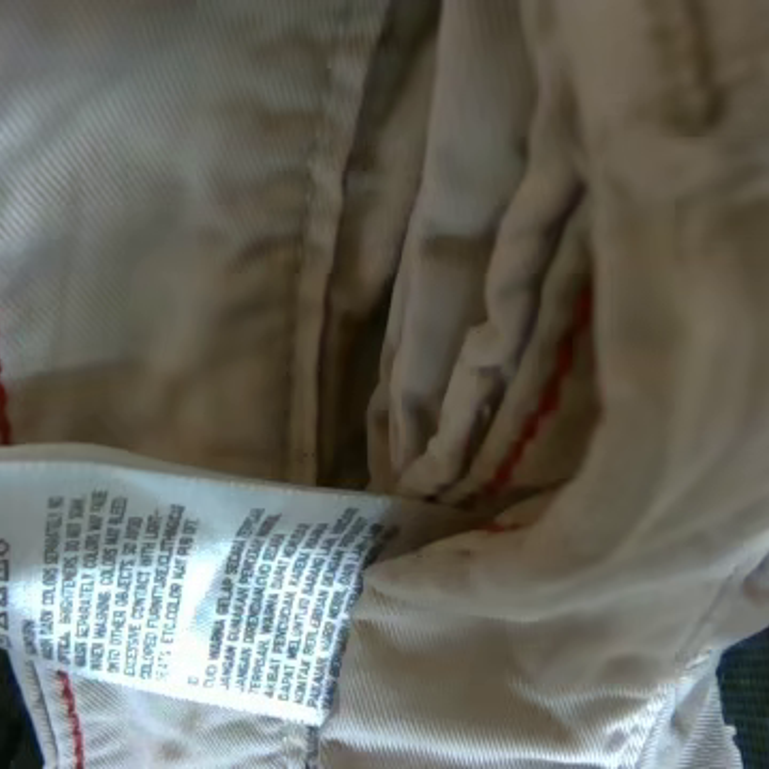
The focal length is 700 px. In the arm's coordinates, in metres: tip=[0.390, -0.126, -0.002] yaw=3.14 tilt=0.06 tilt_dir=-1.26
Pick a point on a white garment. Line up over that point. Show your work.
White garment: pixel (603, 268)
Where the gripper would land: (397, 632)
Offset right in the picture ≈ 0.019 m
Offset up in the picture ≈ 0.053 m
Picture right, in the arm's axes = (cos(yaw), sin(yaw)) = (cos(3.14), sin(3.14)) = (-1.000, 0.002)
Picture up, in the arm's axes = (-sin(yaw), cos(yaw)) = (-0.002, -1.000)
Move = offset right × picture right + offset up × picture up = 0.019 × (-1.000, 0.002) + 0.053 × (-0.002, -1.000) = (-0.019, -0.053) m
Target = tip + move = (0.390, -0.126) + (-0.019, -0.053) = (0.371, -0.179) m
Distance to move = √((-0.019)² + (-0.053)²) = 0.056 m
Lined up already (within 0.02 m)? 0.056 ≥ 0.02, so no
